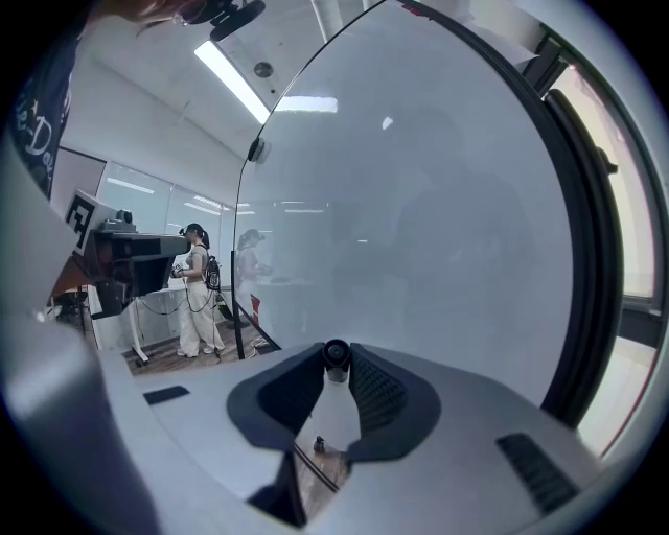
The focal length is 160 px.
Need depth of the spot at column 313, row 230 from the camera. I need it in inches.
9.9 in
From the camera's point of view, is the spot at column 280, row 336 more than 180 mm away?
yes
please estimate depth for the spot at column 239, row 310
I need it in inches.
37.3 in
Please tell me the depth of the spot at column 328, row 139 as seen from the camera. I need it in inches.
8.6 in
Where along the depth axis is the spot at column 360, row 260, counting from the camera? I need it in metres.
0.179 m
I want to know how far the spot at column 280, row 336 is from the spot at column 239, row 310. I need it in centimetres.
79.7 cm
